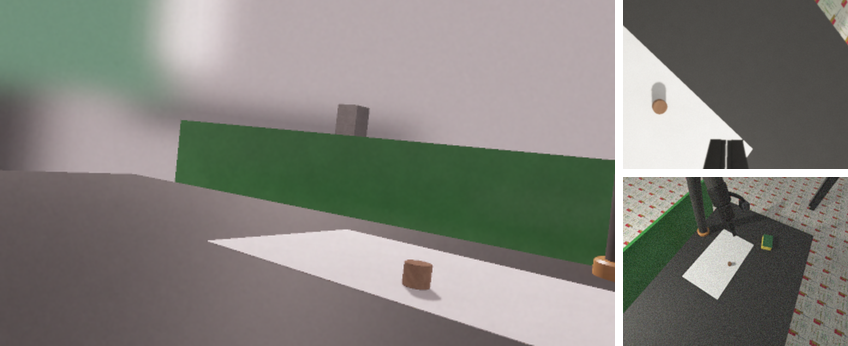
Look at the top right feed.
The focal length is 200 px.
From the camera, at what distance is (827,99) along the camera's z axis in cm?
61.3

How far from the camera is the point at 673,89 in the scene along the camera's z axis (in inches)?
16.13

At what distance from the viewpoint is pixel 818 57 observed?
59.1cm

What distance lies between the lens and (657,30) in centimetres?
39.2

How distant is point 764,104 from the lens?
51.3cm

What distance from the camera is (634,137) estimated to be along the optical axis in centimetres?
38.2

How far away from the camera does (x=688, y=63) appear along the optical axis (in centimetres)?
42.2

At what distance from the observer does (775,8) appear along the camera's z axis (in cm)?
51.7

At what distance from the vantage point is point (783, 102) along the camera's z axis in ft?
1.770
